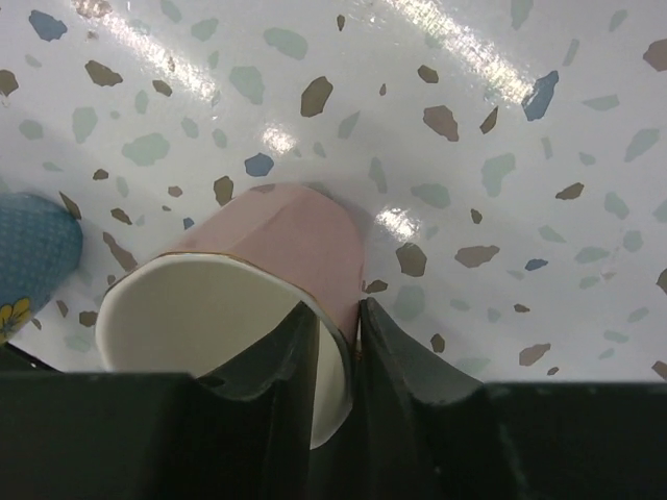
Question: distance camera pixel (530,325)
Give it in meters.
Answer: About 0.234 meters.

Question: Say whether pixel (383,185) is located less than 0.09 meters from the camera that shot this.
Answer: No.

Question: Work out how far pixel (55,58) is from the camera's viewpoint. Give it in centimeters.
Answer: About 20.5 centimeters.

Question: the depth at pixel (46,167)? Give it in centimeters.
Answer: About 23.1 centimeters.

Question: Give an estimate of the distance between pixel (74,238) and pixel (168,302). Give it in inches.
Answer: About 5.4 inches.

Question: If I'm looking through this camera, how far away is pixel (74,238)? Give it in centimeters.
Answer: About 24.0 centimeters.

